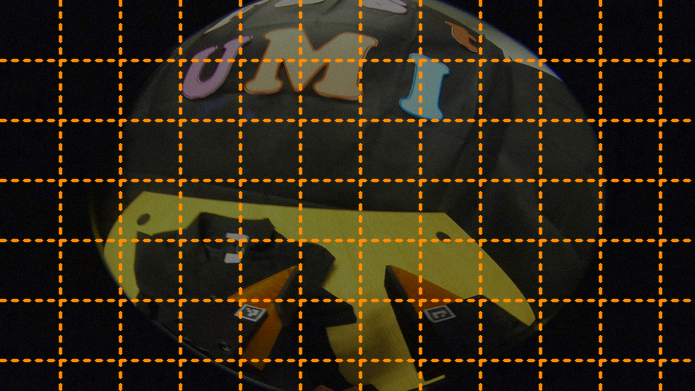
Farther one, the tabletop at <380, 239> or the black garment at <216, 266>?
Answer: The tabletop.
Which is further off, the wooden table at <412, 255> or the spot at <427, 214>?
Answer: The spot at <427, 214>.
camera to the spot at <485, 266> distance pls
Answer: 341mm.
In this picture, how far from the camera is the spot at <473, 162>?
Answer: 418mm.
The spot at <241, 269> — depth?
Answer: 218mm.
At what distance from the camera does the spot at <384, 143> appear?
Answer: 476mm.
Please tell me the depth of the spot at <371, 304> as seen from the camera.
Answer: 232mm.
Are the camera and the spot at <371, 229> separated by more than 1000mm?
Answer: Nope.
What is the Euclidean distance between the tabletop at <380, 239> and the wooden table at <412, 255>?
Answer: 89mm.
